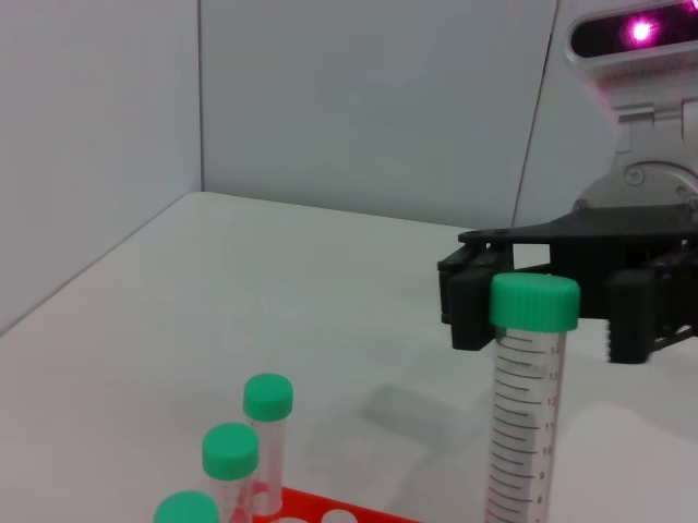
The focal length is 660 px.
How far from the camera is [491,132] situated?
73.7cm

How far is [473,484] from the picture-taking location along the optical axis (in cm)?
40.5

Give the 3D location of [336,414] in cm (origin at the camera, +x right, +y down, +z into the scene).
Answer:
(-0.4, 10.2, 45.1)

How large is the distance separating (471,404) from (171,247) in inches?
13.26

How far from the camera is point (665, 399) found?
506 millimetres

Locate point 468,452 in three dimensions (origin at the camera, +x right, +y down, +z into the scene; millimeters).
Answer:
(81, 122, 430)

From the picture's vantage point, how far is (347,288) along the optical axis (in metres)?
0.614

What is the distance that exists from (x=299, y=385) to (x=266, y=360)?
3.8cm

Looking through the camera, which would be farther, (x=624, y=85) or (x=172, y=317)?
(x=172, y=317)

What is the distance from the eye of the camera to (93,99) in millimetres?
552

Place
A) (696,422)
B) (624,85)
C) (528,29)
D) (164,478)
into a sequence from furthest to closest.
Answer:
1. (528,29)
2. (696,422)
3. (164,478)
4. (624,85)

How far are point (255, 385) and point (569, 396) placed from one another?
0.303 meters

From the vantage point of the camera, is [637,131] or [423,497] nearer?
[637,131]

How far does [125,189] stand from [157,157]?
66 millimetres

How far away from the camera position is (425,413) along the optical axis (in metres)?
0.461

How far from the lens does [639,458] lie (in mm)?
441

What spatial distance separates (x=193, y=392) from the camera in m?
0.456
